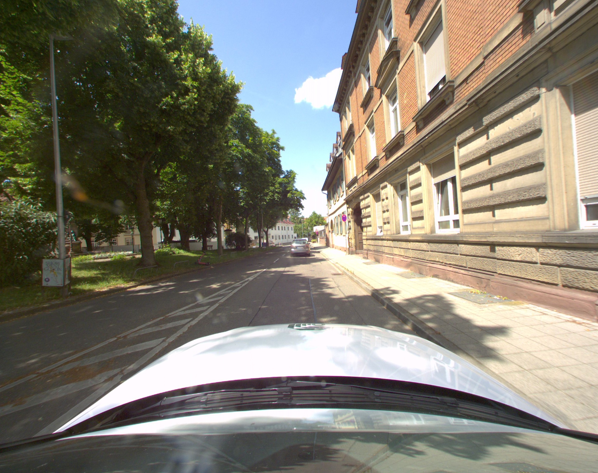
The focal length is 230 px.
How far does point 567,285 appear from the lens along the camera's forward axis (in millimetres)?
3390

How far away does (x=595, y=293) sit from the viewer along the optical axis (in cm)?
306

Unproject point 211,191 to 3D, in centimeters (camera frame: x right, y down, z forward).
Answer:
(-748, -379, 1974)

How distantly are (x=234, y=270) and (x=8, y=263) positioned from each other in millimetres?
8320

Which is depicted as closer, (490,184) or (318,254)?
(490,184)

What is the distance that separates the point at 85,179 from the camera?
1113cm

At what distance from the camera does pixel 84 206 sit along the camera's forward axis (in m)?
12.0

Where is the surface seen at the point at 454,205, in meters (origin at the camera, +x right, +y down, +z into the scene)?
(4.30, -0.84, 6.24)

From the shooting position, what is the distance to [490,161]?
465 centimetres

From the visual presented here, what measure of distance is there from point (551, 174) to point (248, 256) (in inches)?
925

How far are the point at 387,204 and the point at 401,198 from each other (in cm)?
94

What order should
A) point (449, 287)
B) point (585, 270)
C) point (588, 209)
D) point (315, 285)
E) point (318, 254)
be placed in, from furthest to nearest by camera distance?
1. point (318, 254)
2. point (315, 285)
3. point (449, 287)
4. point (588, 209)
5. point (585, 270)

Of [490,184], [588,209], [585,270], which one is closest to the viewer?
[585,270]

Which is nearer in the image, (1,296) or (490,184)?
(490,184)

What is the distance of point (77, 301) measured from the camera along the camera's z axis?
7.38 m

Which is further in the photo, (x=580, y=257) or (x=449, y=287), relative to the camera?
(x=449, y=287)

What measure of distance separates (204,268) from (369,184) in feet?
38.1

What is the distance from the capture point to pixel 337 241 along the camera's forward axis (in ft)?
83.2

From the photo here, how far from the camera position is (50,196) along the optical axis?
11.9 metres

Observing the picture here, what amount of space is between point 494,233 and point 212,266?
15.8 meters

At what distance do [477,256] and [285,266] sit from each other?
9.56 m

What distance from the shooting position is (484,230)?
4.93 m

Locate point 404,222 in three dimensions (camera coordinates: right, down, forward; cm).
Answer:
(449, -59, 962)
